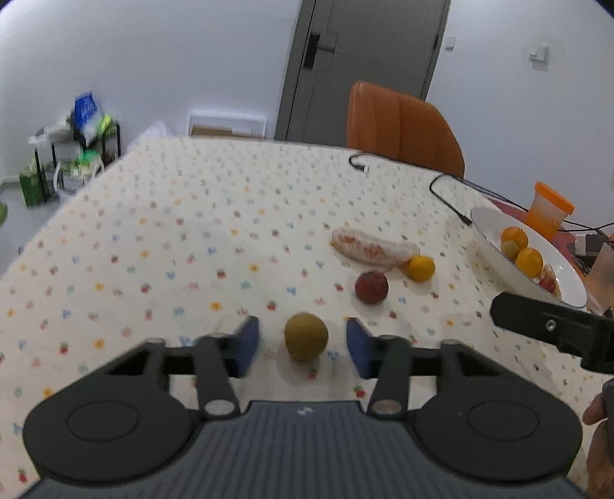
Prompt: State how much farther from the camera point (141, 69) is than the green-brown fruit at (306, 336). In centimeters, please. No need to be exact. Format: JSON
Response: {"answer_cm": 105}

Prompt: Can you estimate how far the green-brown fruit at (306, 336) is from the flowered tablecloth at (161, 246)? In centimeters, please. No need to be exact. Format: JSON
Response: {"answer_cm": 14}

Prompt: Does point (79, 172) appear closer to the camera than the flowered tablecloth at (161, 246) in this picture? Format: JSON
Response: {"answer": false}

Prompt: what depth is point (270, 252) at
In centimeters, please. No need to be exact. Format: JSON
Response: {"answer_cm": 24}

